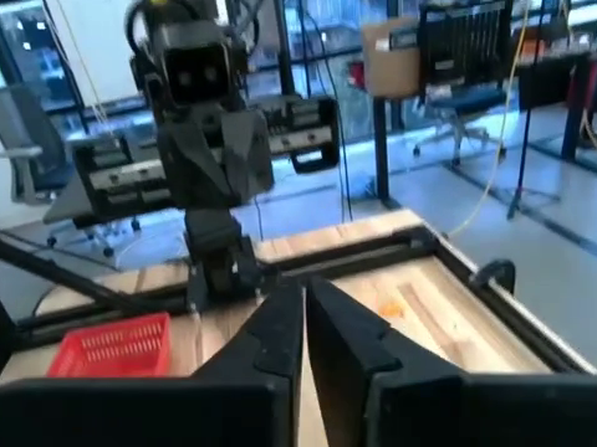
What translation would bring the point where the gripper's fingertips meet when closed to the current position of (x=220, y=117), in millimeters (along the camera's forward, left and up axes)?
(168, 57, 93)

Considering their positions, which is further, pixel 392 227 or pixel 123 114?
pixel 123 114

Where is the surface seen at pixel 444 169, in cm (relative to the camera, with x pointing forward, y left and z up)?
(320.4, -112.6, 42.0)

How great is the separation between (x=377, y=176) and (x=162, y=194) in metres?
2.686

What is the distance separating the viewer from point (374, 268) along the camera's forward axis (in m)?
0.706

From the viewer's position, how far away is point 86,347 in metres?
0.565

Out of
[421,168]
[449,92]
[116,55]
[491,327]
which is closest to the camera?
[491,327]

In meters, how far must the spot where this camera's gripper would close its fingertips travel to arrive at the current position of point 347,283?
0.582

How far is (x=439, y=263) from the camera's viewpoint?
0.697m

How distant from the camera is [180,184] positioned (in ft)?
0.885

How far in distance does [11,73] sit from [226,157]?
3631 mm

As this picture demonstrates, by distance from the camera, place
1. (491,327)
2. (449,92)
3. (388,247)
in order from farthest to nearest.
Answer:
(449,92) > (388,247) > (491,327)

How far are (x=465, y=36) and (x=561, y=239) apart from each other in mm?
1165

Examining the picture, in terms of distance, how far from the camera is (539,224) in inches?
92.98

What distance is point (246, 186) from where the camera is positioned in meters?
0.236

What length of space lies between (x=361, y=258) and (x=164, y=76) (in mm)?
518

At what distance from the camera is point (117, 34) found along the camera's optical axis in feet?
8.784

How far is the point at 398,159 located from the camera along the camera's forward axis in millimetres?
3487

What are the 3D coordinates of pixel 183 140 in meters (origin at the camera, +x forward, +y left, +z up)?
(0.257, 0.075, 0.054)

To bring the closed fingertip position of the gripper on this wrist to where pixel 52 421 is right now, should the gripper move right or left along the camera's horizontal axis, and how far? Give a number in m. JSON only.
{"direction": "left", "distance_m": 0.024}

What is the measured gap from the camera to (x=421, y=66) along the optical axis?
2.154 metres

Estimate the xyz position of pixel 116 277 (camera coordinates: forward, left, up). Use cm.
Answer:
(79.0, 37.0, -11.0)

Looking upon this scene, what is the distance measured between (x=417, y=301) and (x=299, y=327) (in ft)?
1.917

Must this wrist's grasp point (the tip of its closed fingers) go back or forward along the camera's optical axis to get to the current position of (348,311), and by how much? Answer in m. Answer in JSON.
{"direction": "back", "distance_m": 0.028}

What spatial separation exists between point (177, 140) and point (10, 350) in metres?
0.591

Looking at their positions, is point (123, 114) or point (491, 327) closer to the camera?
point (491, 327)
